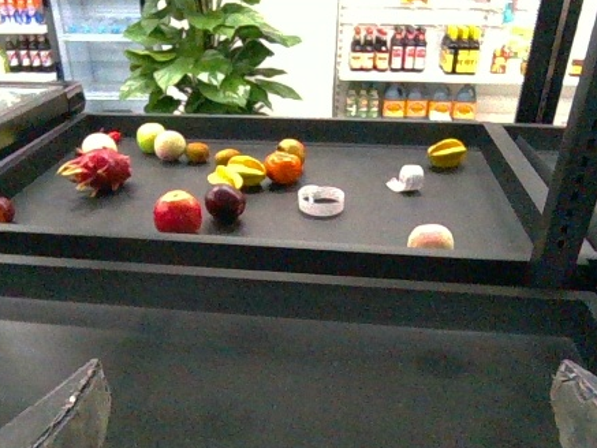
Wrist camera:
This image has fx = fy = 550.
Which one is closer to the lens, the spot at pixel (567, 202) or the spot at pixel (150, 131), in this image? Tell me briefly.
The spot at pixel (567, 202).
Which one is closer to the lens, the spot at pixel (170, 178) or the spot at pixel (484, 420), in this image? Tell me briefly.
The spot at pixel (484, 420).
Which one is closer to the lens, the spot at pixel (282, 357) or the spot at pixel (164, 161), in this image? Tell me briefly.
The spot at pixel (282, 357).
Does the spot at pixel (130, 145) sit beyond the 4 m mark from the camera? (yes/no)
No
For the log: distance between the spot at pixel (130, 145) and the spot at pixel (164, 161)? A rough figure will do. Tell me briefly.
Around 0.2 m.
